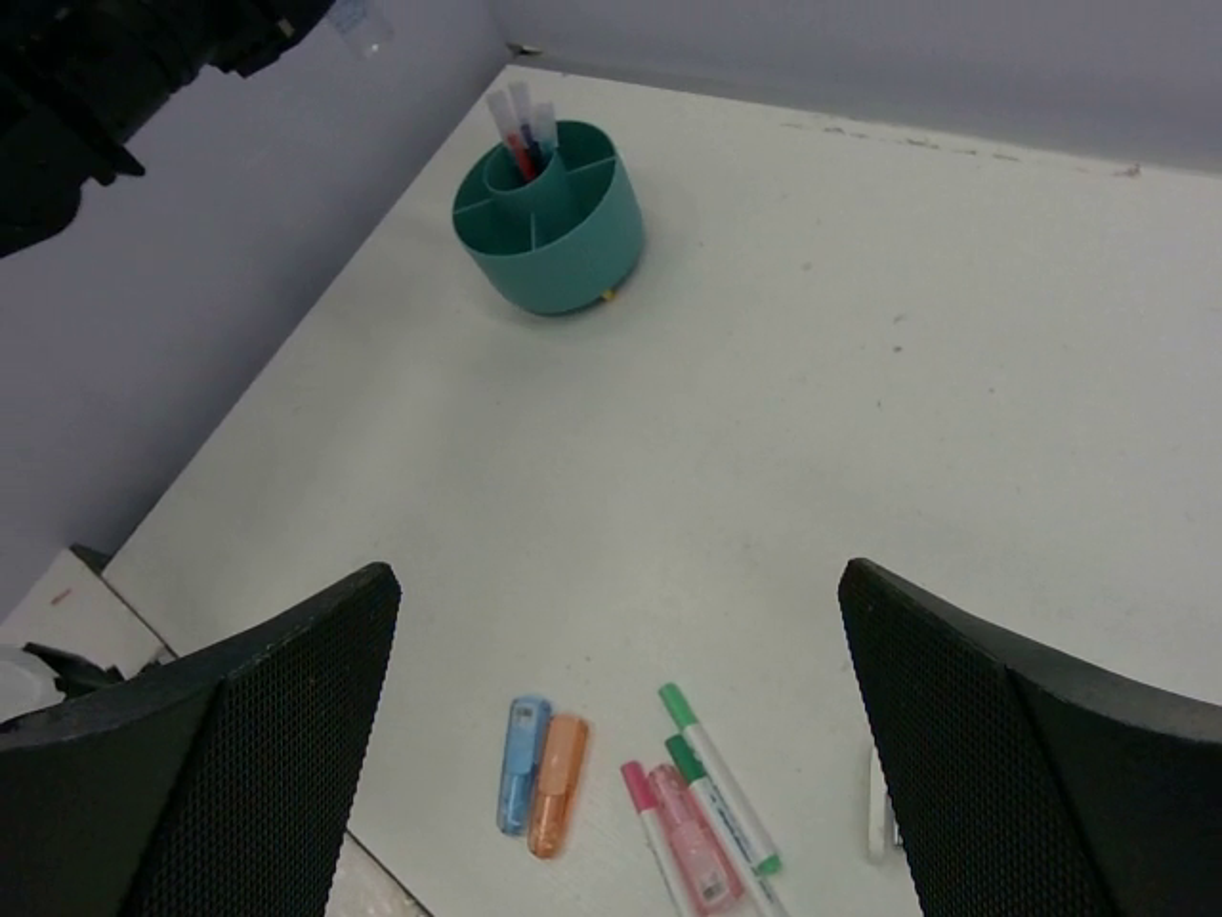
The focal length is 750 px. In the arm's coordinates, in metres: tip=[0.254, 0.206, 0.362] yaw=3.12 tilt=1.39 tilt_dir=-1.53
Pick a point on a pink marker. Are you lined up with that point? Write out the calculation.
Pink marker: pixel (707, 868)
Going straight down, the gripper lands at: (822, 772)
Offset right in the picture ≈ -0.069 m
Offset up in the picture ≈ -0.050 m
Picture right, in the arm's axes = (cos(yaw), sin(yaw)) = (cos(3.12), sin(3.12)) = (-1.000, 0.022)
Picture up, in the arm's axes = (-sin(yaw), cos(yaw)) = (-0.022, -1.000)
Move = offset right * picture right + offset up * picture up = -0.069 * (-1.000, 0.022) + (-0.050) * (-0.022, -1.000) = (0.070, 0.048) m
Goal = tip + move = (0.254, 0.206) + (0.070, 0.048) = (0.324, 0.254) m
Distance to move = sqrt(0.070^2 + 0.048^2) = 0.085 m
Lined up (within 0.02 m)? 0.085 >= 0.02, so no
